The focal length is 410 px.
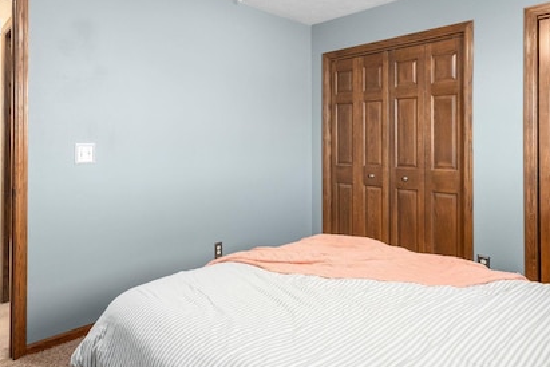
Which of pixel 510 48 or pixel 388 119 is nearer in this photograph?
pixel 510 48

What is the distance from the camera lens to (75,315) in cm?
253

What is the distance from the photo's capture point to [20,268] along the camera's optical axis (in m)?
2.24

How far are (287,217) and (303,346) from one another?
272 cm

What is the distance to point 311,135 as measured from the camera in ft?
13.4

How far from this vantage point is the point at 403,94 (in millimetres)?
3510

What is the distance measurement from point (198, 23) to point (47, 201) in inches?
66.2

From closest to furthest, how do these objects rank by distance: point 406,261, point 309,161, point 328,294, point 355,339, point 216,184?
1. point 355,339
2. point 328,294
3. point 406,261
4. point 216,184
5. point 309,161

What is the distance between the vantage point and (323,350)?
1192 millimetres

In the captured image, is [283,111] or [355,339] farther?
[283,111]

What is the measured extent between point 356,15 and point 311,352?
3241mm

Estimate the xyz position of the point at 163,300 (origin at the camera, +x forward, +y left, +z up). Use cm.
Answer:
(150, 41, -42)

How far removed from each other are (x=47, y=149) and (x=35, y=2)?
86 cm

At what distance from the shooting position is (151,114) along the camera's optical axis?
2798 millimetres

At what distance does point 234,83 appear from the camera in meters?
3.36

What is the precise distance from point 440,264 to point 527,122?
144 centimetres

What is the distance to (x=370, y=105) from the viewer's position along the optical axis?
146 inches

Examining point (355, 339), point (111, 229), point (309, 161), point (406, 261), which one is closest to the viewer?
point (355, 339)

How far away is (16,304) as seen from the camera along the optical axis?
2.25 metres

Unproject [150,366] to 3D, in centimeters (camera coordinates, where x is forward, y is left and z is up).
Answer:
(123, 37, -54)

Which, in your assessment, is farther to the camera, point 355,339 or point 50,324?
point 50,324

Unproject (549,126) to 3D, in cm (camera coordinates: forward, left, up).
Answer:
(285, -177, 38)

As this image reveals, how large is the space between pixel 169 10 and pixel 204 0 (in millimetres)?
342
